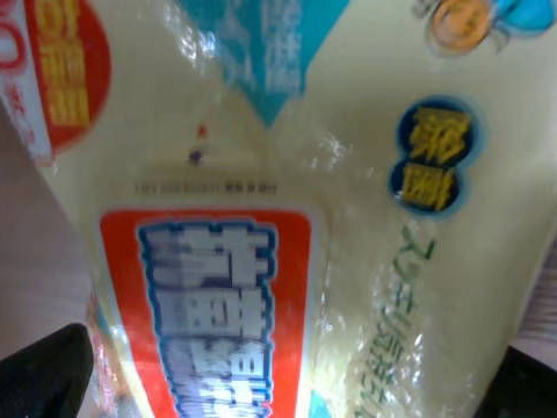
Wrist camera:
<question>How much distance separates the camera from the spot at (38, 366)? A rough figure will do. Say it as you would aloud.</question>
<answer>Seven centimetres</answer>
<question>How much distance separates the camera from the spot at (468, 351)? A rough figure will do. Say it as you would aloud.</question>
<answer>Nine centimetres</answer>
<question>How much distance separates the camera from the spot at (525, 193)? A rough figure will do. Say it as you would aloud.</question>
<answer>Eight centimetres</answer>
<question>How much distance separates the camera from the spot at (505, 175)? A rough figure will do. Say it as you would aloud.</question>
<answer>Seven centimetres</answer>
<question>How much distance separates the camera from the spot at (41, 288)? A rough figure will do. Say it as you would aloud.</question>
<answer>Twenty centimetres</answer>
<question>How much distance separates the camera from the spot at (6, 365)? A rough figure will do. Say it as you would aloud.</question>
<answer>Seven centimetres</answer>
